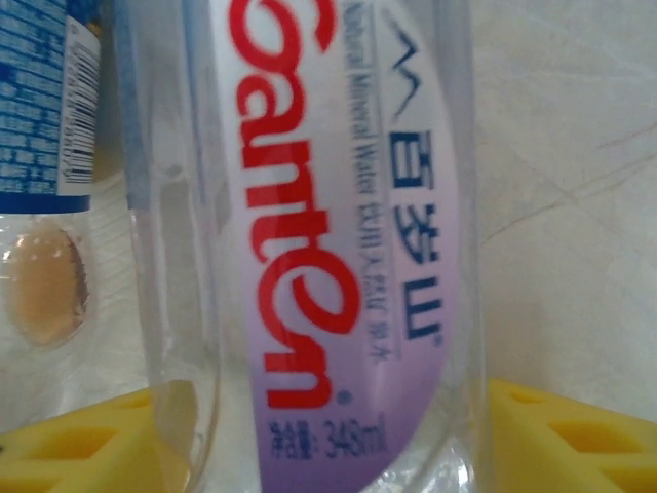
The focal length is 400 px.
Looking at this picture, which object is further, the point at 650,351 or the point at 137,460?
the point at 650,351

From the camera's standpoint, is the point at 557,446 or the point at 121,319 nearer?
the point at 557,446

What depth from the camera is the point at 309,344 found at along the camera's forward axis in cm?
5.8

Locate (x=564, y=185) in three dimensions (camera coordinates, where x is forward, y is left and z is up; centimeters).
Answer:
(8.8, -5.3, 1.4)

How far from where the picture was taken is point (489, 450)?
78mm

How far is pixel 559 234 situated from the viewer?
89 millimetres

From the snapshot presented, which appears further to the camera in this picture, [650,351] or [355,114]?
[650,351]

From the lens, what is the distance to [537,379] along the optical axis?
9.3 cm

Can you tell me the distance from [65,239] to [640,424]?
0.135 m

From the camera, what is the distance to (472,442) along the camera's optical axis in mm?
85

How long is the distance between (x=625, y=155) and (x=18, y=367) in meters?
0.168

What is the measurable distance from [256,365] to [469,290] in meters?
0.054

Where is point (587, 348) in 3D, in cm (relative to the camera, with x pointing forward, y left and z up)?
(9.0, -6.0, -2.3)

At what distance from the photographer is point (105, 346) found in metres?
0.113

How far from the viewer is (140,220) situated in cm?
10.2

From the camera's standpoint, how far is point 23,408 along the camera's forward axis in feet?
0.393

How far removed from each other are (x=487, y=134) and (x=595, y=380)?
0.061 meters
